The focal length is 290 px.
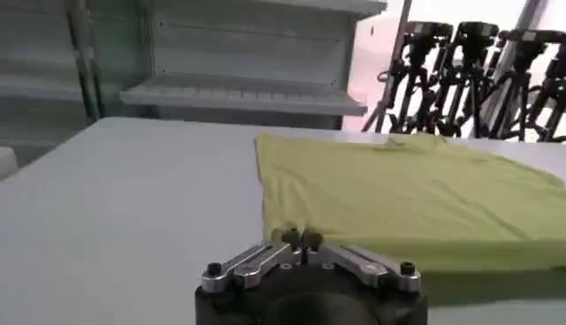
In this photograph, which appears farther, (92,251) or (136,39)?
(136,39)

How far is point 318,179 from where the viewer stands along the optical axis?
430 mm

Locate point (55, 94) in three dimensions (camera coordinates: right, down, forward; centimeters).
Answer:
(-75.7, -23.9, 95.8)

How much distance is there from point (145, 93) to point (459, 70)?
1.33m

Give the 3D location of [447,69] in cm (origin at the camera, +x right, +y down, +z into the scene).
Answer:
(70.3, -41.5, 124.1)

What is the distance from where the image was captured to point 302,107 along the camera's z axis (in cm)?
109.7

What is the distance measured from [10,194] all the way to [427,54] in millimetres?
1359

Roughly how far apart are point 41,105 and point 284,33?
1.14 meters

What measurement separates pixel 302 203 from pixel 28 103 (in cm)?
155.0

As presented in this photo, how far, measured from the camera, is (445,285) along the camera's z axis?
0.873 ft

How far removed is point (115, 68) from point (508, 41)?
1.73 metres

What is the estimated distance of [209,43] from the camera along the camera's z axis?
1.30 m

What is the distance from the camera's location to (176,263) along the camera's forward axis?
0.26m

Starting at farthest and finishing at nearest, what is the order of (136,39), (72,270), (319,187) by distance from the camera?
(136,39) → (319,187) → (72,270)

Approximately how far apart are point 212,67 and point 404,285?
4.518 ft

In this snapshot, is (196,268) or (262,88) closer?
(196,268)

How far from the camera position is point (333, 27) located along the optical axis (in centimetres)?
133.5

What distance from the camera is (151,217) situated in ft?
1.03

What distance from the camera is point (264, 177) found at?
42.0 cm

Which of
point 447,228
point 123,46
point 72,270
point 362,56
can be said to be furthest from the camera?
point 362,56

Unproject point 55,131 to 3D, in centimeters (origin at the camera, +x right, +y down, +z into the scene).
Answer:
(-107.3, -16.4, 135.7)

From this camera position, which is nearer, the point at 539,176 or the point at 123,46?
the point at 539,176

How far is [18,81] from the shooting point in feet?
3.33
